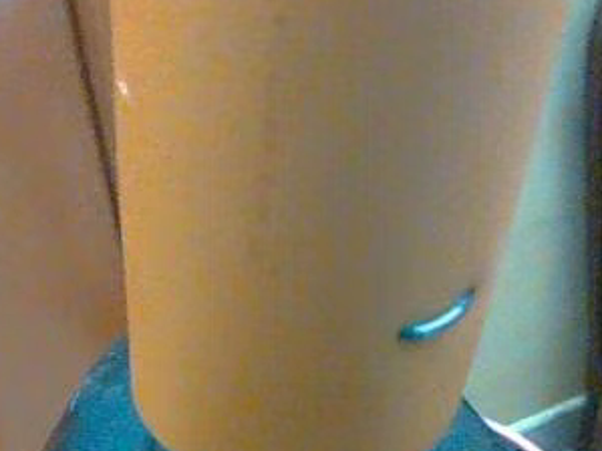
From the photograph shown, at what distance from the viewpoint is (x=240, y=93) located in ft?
0.18

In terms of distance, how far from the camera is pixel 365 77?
53 millimetres

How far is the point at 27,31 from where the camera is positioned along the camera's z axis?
0.55 meters

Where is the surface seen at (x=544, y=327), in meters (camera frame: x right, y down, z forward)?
(0.272, 0.117, 0.965)

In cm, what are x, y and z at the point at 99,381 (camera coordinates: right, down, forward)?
(-1.9, 1.5, 7.4)

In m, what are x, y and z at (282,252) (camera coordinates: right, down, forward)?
(-0.001, 0.002, 0.056)

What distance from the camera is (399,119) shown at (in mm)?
54

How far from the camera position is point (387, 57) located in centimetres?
5.2

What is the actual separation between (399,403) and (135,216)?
23mm

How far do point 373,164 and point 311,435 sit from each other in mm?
19

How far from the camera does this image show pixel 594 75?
78.7 cm

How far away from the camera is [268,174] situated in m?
0.06

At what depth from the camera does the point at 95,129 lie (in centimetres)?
60.5

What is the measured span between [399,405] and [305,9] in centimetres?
2.7

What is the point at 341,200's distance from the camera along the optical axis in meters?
0.06
